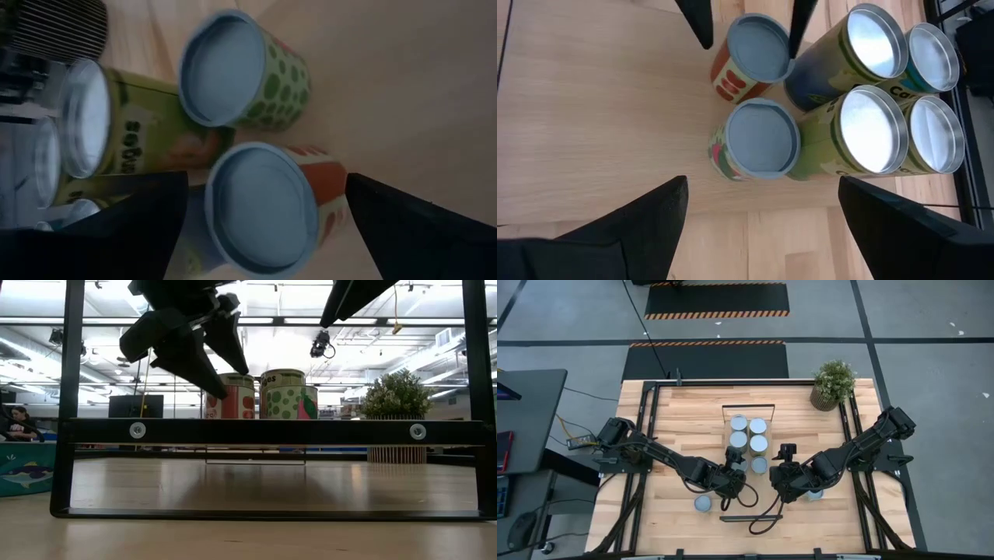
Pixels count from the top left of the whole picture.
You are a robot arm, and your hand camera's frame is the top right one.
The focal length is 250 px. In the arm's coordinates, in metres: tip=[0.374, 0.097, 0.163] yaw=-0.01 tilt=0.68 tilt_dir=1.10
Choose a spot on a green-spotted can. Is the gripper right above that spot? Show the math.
Green-spotted can: pixel (759, 141)
Where the gripper would land: (707, 193)
Error right in the image ≈ 0.030 m
Error up in the image ≈ 0.038 m
Image right, in the arm's axes = (cos(yaw), sin(yaw)) = (cos(-0.01), sin(-0.01)) = (1.000, -0.010)
Image up, in the arm's axes = (-sin(yaw), cos(yaw)) = (0.010, 1.000)
Move = error right × image right + error up × image up = 0.030 × (1.000, -0.010) + 0.038 × (0.010, 1.000) = (0.030, 0.038) m
Goal = tip + move = (0.374, 0.097) + (0.030, 0.038) = (0.404, 0.135) m
Length of the move = √(0.030² + 0.038²) = 0.048 m
Lined up (within 0.02 m)? 0.048 ≥ 0.02, so no
